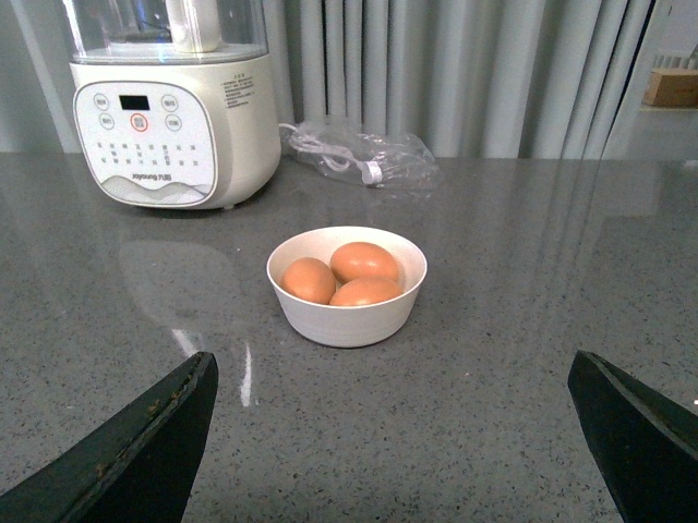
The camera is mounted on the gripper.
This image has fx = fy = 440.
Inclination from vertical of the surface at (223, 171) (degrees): 5
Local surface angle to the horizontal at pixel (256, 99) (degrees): 89
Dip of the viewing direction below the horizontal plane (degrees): 30
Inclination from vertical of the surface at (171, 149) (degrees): 1
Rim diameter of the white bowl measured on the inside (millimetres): 109
